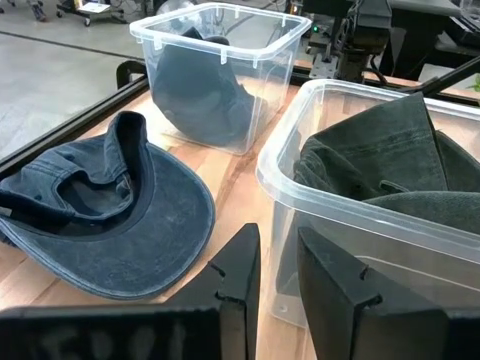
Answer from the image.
Sideways, where's the bin at (217, 75) compared to the fingertips?
Options: 0.05 metres left | 0.05 metres right
0.05 metres left
Am I, at my fingertips, closer than 0.52 metres to the blue hat at (104, 208)?
Options: Yes | No
Yes
Teleop question: on the wrist feed, do I drive up or down to aim at the bin at (217, 75)?
Options: up | down
up
